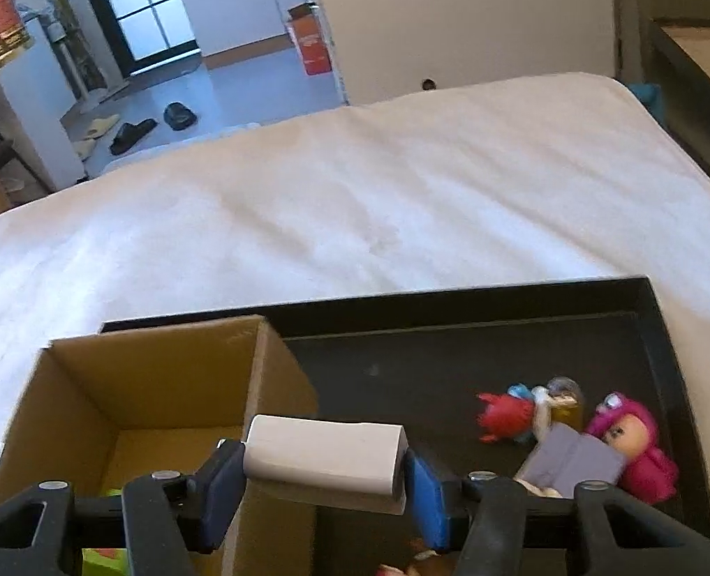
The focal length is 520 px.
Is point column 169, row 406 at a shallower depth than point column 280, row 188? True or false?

True

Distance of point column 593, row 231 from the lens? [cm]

Approximately 41.7 centimeters

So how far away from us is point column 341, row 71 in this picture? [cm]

Approximately 158.8 centimeters

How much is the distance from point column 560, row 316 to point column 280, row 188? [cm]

Approximately 35.3 centimeters

